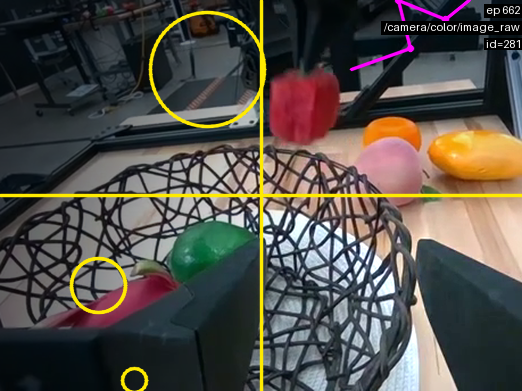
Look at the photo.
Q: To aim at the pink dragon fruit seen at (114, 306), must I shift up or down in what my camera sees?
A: Down
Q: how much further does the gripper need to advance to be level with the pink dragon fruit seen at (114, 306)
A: Approx. 9.0 cm
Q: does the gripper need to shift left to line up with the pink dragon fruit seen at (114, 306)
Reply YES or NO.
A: YES
